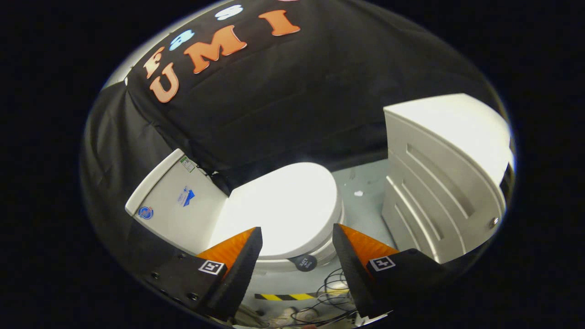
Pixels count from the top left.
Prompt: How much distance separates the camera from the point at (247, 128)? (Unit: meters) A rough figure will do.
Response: 0.95 m.

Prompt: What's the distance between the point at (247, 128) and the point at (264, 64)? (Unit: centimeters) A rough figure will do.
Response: 52 cm.

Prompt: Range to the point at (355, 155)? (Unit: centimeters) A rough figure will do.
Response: 116 cm.

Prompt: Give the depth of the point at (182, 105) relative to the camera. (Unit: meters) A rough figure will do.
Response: 0.73 m.

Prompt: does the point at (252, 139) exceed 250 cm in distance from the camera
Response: No.

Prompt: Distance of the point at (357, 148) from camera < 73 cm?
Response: No.

